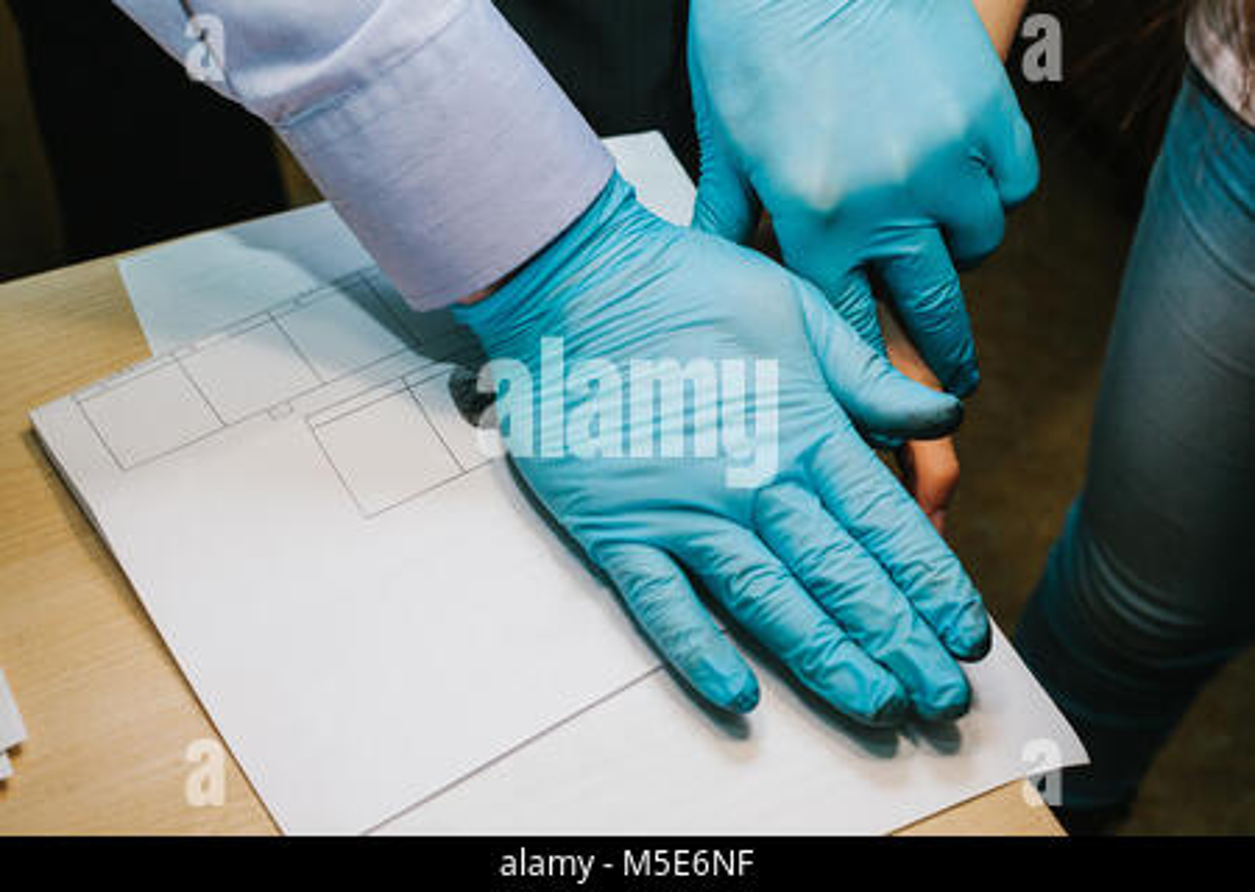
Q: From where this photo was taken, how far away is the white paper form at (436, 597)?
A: Roughly 43.1 cm from the viewpoint.
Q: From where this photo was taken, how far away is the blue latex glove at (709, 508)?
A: Roughly 44.6 cm from the viewpoint.
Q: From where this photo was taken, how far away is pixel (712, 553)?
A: Roughly 43.9 cm from the viewpoint.
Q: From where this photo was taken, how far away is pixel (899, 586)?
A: Roughly 44.6 cm from the viewpoint.
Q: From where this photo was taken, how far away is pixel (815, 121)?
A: Roughly 48.6 cm from the viewpoint.
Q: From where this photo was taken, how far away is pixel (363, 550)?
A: Roughly 44.0 cm from the viewpoint.
